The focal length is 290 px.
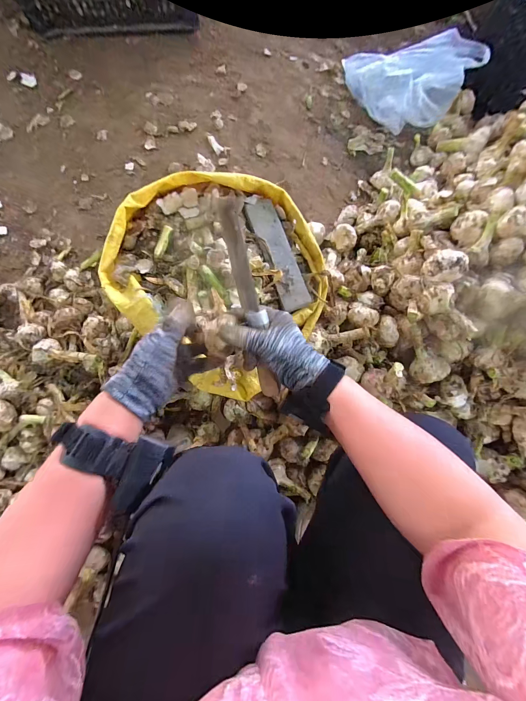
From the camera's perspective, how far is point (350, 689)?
7.23 inches

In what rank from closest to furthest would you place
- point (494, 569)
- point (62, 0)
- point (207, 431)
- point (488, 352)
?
1. point (494, 569)
2. point (488, 352)
3. point (207, 431)
4. point (62, 0)

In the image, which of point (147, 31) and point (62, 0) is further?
point (147, 31)

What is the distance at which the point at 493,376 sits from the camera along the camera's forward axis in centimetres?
46.3

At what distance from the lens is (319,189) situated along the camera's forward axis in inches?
28.88

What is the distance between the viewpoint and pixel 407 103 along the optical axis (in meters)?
0.71

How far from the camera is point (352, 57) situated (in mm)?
777

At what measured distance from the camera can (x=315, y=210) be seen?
2.366ft

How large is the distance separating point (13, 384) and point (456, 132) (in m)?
1.18

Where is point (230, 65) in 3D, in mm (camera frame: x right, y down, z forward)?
(-87, -764, 772)

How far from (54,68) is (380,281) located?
40.89 inches

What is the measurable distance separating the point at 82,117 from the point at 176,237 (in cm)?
57.8

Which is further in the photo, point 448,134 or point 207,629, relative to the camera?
point 448,134

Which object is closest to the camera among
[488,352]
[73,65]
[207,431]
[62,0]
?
[488,352]

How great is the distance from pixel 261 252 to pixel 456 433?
381mm

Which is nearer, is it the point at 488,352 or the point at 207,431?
the point at 488,352

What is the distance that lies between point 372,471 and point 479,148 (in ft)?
2.62

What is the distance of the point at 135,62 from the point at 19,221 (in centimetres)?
59.3

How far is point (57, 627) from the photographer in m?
0.22

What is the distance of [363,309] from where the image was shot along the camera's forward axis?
52.3cm

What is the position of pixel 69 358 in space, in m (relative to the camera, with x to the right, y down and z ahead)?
(-0.376, 0.016, 0.558)

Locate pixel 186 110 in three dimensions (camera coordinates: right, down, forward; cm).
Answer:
(-19.7, -62.0, 74.2)

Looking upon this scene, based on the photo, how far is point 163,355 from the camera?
0.976 ft
